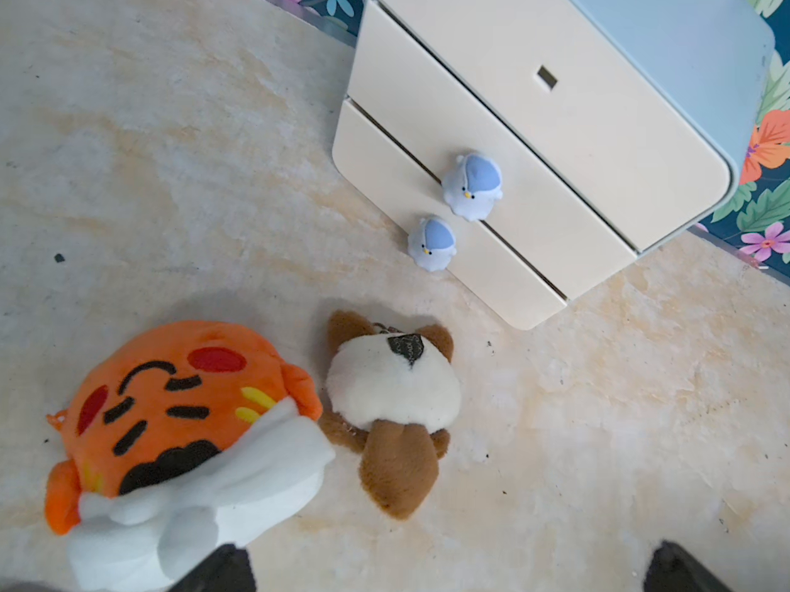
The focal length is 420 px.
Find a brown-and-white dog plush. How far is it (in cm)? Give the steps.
Position in the image: (390, 381)
Edges: (380, 507), (397, 331)
Size in pixels = sqrt((397 - 380)^2 + (507 - 331)^2) = 177 px
Actual size: about 8.4 cm
Depth = focal length * actual size / size in pixels = 420 * 8.4 / 177 = 19.9 cm
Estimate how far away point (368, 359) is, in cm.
21.7
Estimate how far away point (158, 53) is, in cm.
26.6
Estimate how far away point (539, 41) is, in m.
0.170
